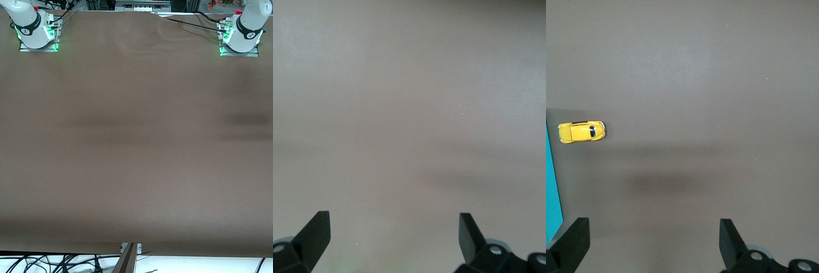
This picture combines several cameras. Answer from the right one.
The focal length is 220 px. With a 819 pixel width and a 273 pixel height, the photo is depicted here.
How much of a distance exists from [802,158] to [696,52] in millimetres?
369

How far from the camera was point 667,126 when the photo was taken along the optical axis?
52.9 centimetres

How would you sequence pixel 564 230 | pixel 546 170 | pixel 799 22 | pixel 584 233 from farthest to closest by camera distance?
pixel 564 230 → pixel 799 22 → pixel 546 170 → pixel 584 233

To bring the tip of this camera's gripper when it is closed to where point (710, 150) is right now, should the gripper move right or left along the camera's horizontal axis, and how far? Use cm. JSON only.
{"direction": "right", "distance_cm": 8.7}

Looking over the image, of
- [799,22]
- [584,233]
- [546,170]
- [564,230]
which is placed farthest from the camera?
[564,230]

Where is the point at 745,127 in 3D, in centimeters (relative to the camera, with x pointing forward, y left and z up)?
(54.4, -15.1, 2.1)

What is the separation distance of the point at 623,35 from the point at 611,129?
216mm

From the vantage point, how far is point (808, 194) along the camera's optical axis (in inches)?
23.06

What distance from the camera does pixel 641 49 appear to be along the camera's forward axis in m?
0.496

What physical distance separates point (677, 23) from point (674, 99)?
16.7 centimetres

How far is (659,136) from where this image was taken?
53.1cm

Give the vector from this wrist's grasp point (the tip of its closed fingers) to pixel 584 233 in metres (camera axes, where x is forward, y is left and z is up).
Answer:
(-0.024, 0.044, 0.001)

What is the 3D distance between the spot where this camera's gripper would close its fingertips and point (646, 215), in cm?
42.9

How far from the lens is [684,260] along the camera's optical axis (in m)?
0.592

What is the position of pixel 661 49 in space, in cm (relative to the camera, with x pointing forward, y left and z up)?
(49.9, 4.9, 19.7)

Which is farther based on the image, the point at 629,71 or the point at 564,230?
the point at 564,230

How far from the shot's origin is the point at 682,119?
20.82 inches

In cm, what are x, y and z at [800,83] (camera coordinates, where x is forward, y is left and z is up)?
(53.6, -27.8, 12.4)

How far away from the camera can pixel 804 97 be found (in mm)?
542

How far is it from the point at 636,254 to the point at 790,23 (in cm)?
68.5

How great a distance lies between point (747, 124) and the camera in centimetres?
54.3

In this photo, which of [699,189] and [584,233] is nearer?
[584,233]

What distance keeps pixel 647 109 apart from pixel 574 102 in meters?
0.172

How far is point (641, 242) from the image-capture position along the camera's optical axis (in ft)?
1.884

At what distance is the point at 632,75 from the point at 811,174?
511 mm

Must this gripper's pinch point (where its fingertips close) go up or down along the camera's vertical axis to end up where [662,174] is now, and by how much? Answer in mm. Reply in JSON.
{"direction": "down", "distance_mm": 32}

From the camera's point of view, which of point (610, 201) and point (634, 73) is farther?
point (610, 201)
